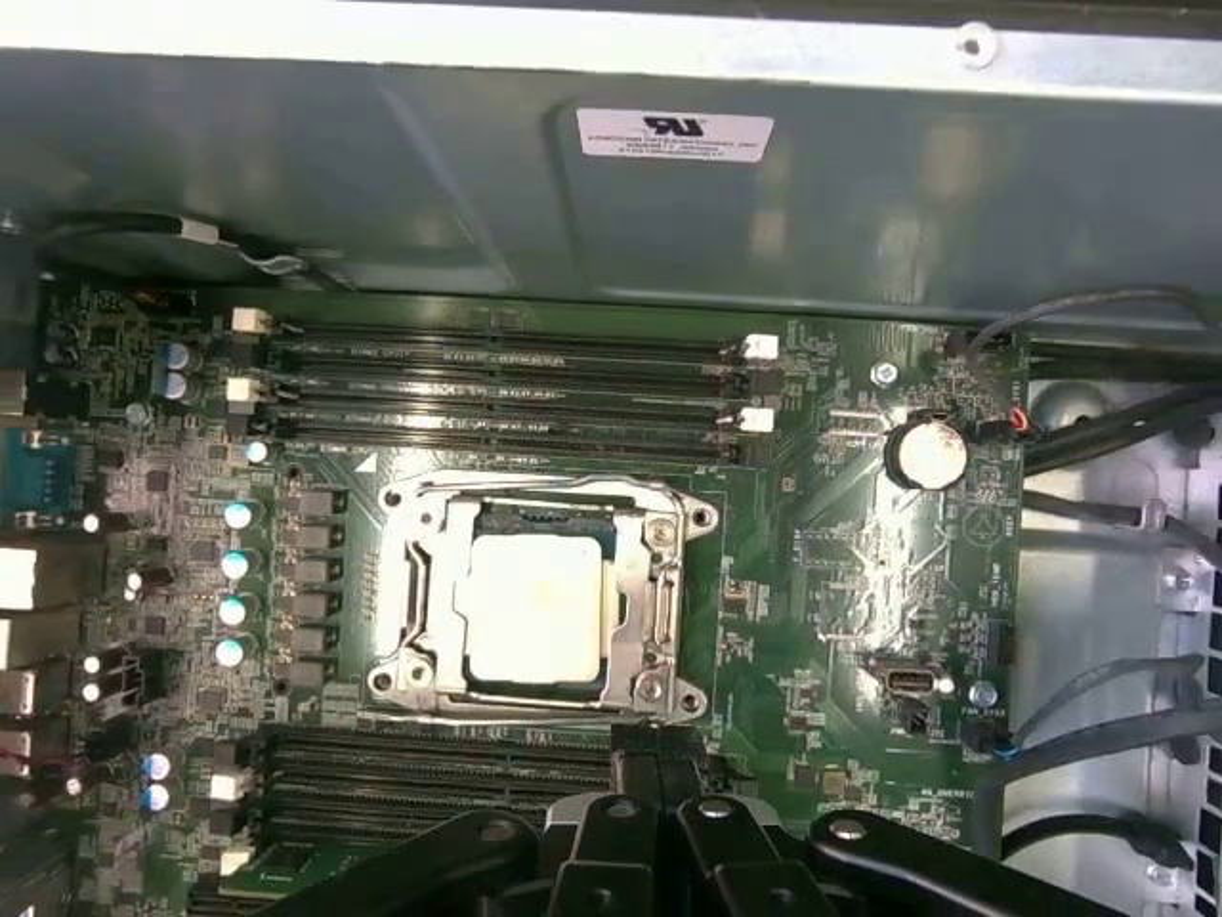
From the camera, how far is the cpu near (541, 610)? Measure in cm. I'd say 22.4 cm.
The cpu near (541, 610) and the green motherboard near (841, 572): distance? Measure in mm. Just about 92 mm.
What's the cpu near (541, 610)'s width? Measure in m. roughly 0.044 m
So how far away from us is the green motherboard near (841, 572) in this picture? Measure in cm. 23.1 cm from the camera.
